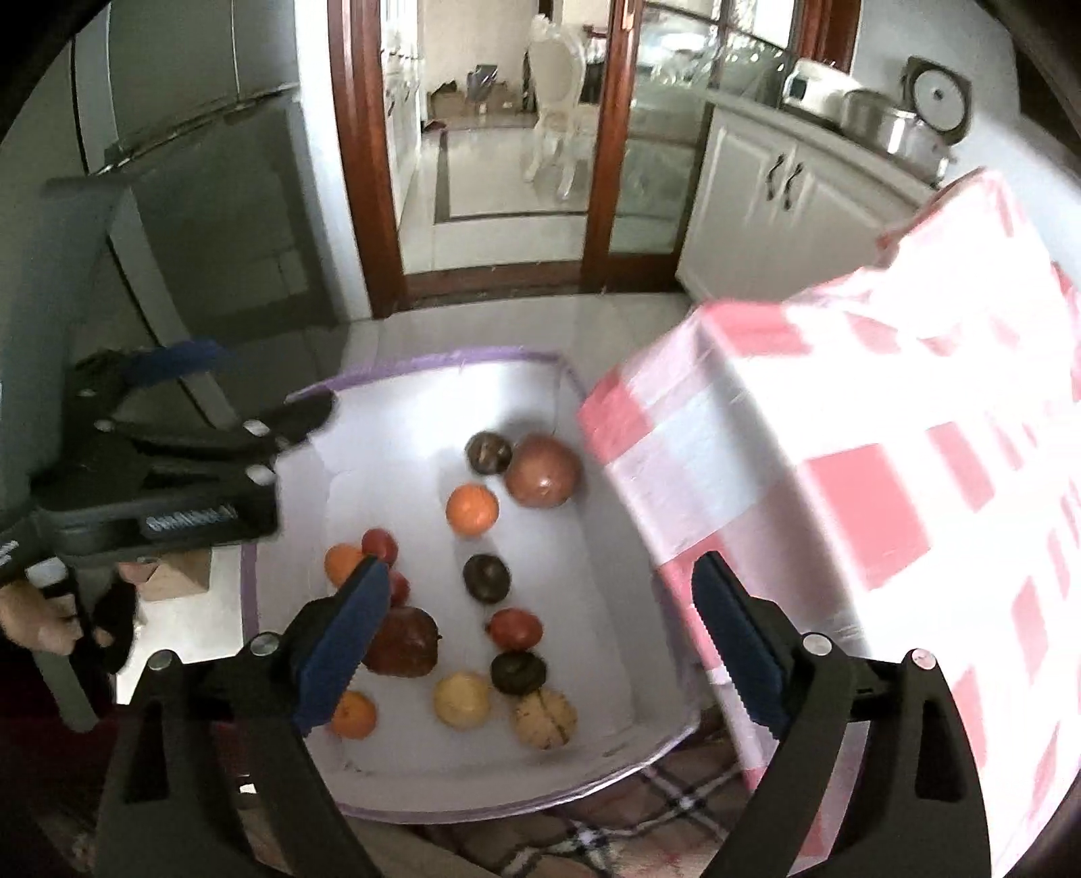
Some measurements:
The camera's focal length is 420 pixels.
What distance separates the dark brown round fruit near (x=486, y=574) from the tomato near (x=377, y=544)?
0.103 m
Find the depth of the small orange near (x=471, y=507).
0.359 m
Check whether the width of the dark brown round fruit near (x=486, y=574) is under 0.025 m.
no
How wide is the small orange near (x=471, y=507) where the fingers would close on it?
0.046 m
